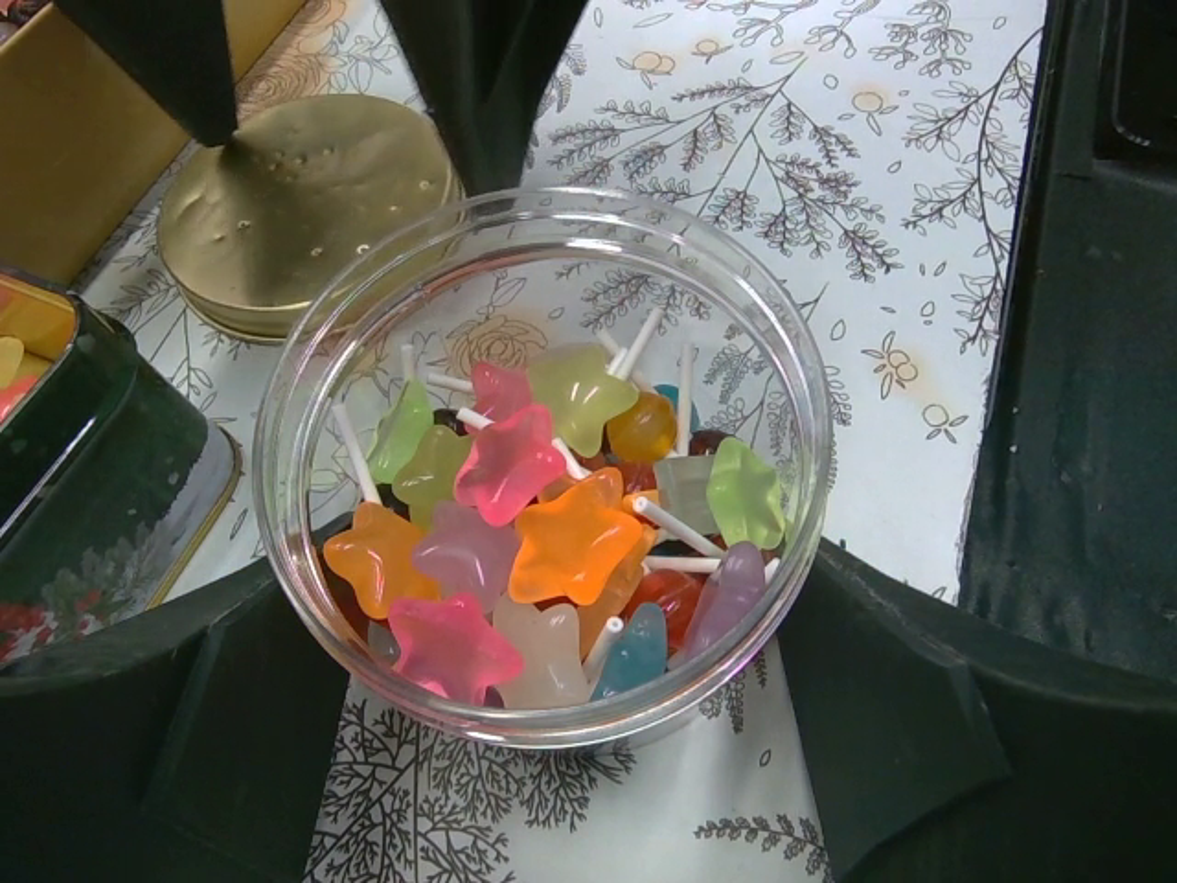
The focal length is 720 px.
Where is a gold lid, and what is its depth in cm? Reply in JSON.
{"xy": [267, 212], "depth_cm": 19.2}
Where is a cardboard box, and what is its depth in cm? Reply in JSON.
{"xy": [87, 142], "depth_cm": 19.7}
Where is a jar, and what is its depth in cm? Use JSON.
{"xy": [517, 284], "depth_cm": 19.2}
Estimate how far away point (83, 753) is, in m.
0.062
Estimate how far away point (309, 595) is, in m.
0.113
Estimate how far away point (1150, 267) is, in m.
0.183
